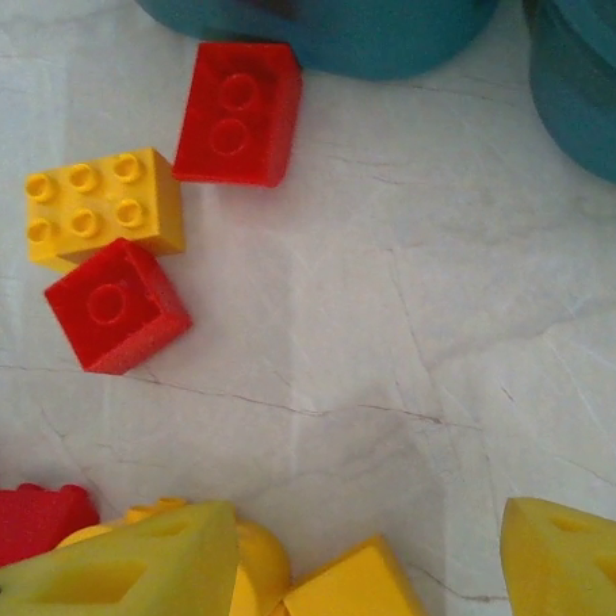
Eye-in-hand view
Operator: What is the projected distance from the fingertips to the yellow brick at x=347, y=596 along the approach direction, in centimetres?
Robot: 3.2
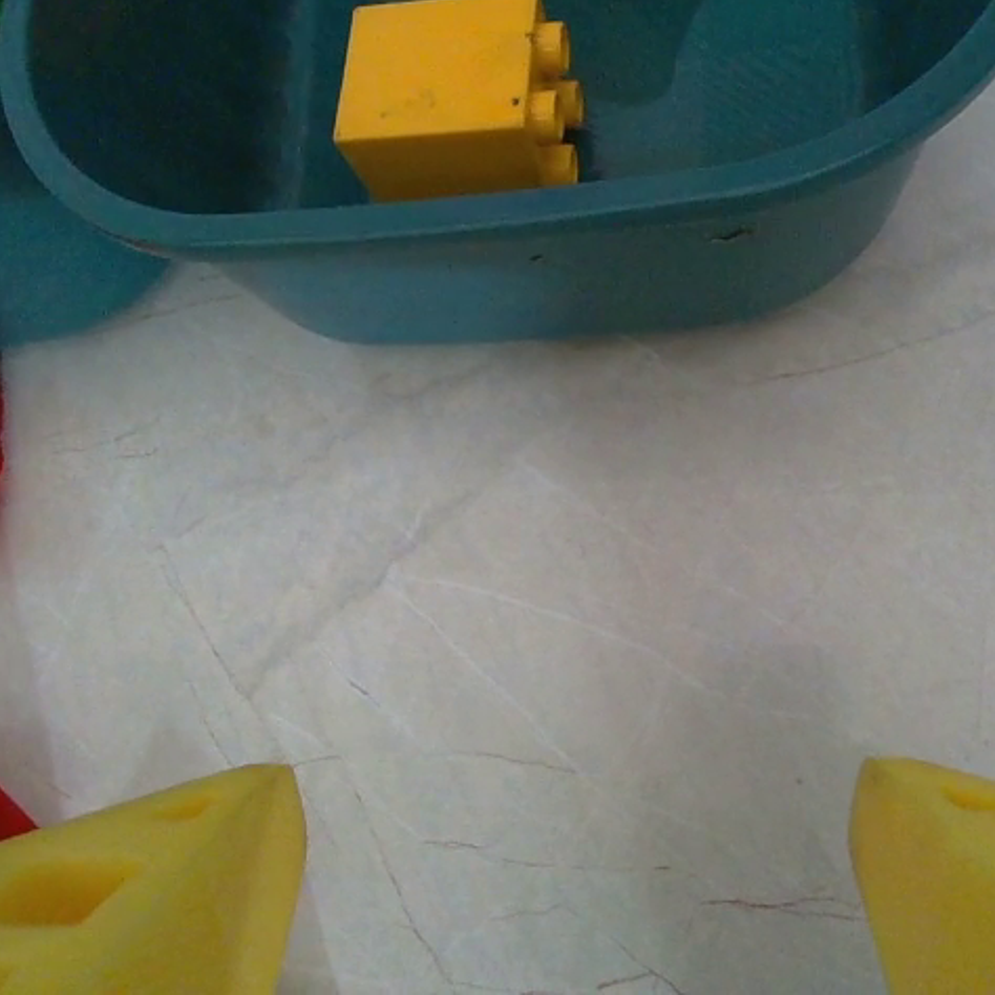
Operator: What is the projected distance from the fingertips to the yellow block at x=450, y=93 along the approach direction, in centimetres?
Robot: 10.5
